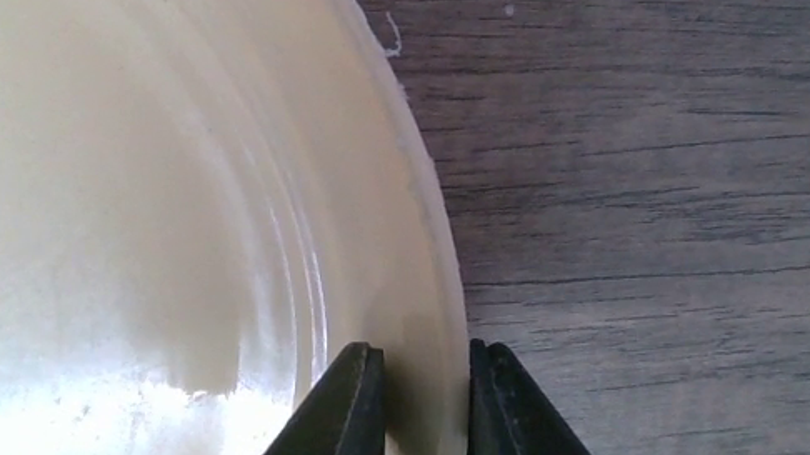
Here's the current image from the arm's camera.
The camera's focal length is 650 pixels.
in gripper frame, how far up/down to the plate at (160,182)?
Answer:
0.8 inches up
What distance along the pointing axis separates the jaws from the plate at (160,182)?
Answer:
0.9 inches
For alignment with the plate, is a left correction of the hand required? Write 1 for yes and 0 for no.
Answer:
1
